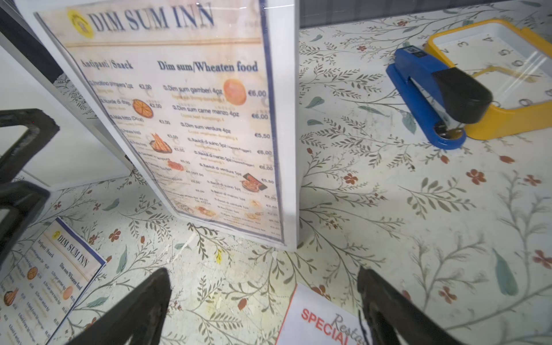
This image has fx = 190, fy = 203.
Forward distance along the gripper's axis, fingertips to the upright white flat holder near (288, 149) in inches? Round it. approximately 2 inches
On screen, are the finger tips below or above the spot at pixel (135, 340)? above
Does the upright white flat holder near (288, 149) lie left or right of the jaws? right
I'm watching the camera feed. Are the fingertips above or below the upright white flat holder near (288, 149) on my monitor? below
